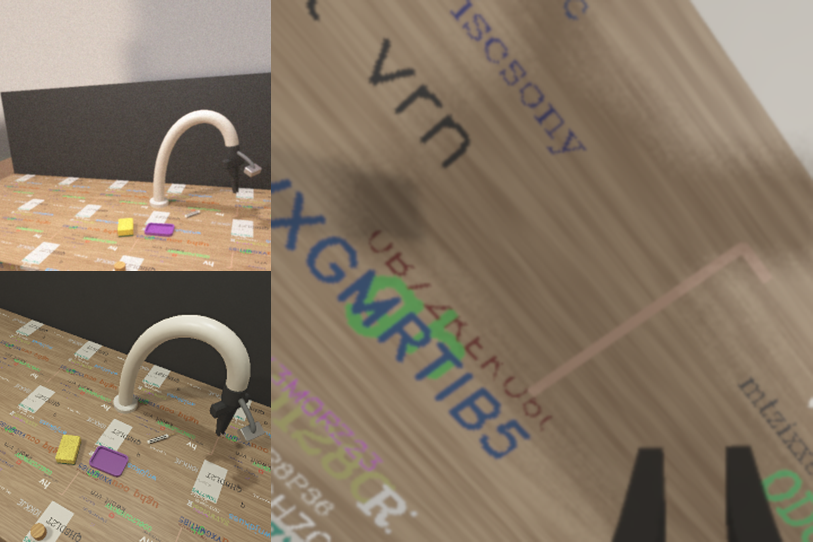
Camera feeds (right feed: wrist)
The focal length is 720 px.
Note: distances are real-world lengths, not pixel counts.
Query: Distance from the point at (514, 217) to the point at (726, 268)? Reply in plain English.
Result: Approximately 0.065 m.
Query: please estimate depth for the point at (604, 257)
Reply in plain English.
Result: 0.218 m or so.
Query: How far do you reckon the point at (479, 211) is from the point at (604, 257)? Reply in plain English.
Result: Somewhere around 0.039 m.
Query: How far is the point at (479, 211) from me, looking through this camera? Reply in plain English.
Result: Estimated at 0.222 m.
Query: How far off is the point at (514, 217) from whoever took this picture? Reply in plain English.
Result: 0.220 m or so.
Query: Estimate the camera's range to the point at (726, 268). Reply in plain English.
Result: About 0.211 m from the camera.
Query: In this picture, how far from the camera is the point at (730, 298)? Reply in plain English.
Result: Looks like 0.213 m.
